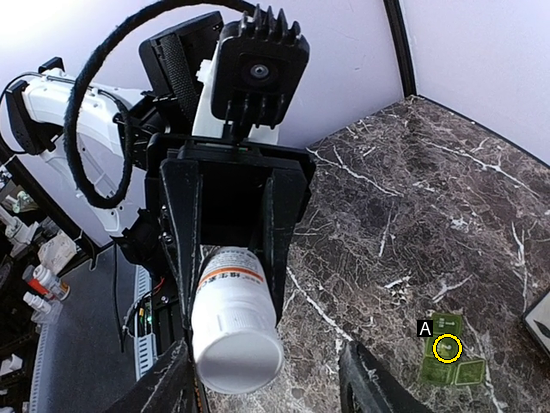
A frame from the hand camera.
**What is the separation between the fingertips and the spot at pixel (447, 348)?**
0.290 m

